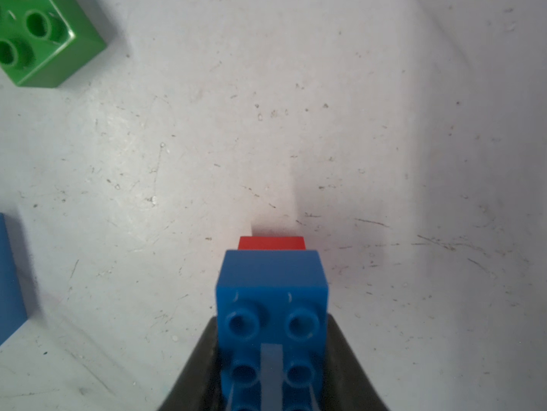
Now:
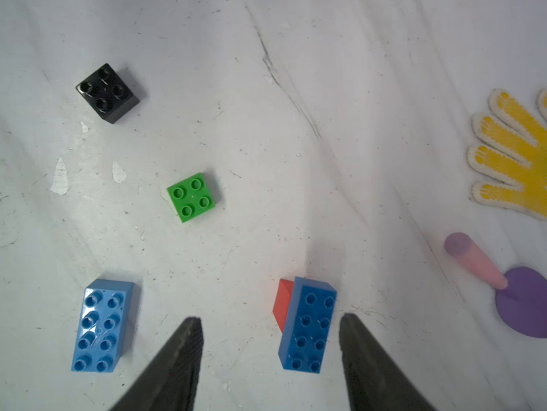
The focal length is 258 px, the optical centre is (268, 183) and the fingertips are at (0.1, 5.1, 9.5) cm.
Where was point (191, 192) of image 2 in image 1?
[1, 0]
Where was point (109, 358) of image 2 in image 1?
out of view
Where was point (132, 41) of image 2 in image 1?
out of view
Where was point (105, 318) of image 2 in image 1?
out of view
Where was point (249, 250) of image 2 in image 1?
[198, 143]
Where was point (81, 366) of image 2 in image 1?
out of view
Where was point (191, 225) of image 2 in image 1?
[71, 100]
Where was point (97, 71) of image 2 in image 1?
out of view
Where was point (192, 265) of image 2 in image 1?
[95, 177]
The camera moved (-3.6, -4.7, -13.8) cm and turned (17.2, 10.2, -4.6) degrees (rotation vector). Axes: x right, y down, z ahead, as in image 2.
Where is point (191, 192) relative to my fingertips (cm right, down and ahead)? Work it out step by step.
Same point in image 1: (1, 0)
Lens distortion: small
Without the rotation = (1, 0) rotated by (-17.2, -10.2, 4.6) degrees = (-37, 53)
Disparity in x = -37 - 191 = -228 px
Pixels from centre = -37 - 268 = -305 px
Depth = (focal length × move right - pixels from centre × move ahead) / disparity = (258 × (-3.6) - (-305) × (-13.8)) / (-228) = (-928.8 - 4209) / (-228) = -5137.8 / (-228) = 22.5 cm
Right of the camera = (x - centre x) × depth / focal length = (191 - 268) × 22.5 / 258 = -6.7 cm
Down from the camera = (y - centre y) × depth / focal length = (192 - 183) × 22.5 / 258 = 0.8 cm
From the fingertips = (right, down, depth) - fingertips = (-6.7, 0.8, 22.5) - (0.1, 5.1, 9.5) = (-6.8, -4.3, 13.0) cm
Would closing now pinch that exact spot? no
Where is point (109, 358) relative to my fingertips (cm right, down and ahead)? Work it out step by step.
Same point in image 1: out of view, so can't triangulate
Depth ≈ 21.5 cm
Right of the camera ≈ -13.3 cm
Down from the camera ≈ 13.6 cm
From the fingertips = (right, down, depth) - fingertips = (-13.3, 13.6, 21.5) - (0.1, 5.1, 9.5) = (-13.4, 8.5, 12.0) cm
Would closing now pinch that exact spot? no
